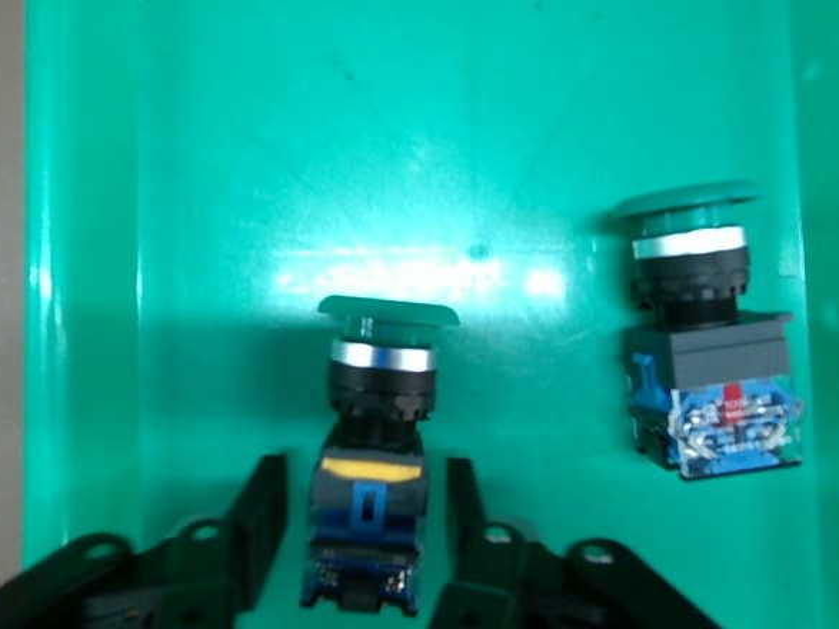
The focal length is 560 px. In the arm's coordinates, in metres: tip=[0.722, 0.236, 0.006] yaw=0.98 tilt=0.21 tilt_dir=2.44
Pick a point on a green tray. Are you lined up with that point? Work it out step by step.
Green tray: at (273, 127)
Where the gripper would land: (368, 489)
Error right in the picture ≈ -0.031 m
Error up in the picture ≈ 0.112 m
Picture right, in the arm's axes = (cos(yaw), sin(yaw)) = (cos(0.98), sin(0.98)) = (0.557, 0.830)
Picture up, in the arm's axes = (-sin(yaw), cos(yaw)) = (-0.830, 0.557)
Move = error right * picture right + error up * picture up = -0.031 * (0.557, 0.830) + 0.112 * (-0.830, 0.557) = (-0.110, 0.037) m
New position = tip + move = (0.722, 0.236) + (-0.110, 0.037) = (0.612, 0.273) m
Length of the move = sqrt((-0.110)^2 + 0.037^2) = 0.116 m
Lined up (within 0.02 m)? 0.116 >= 0.02, so no
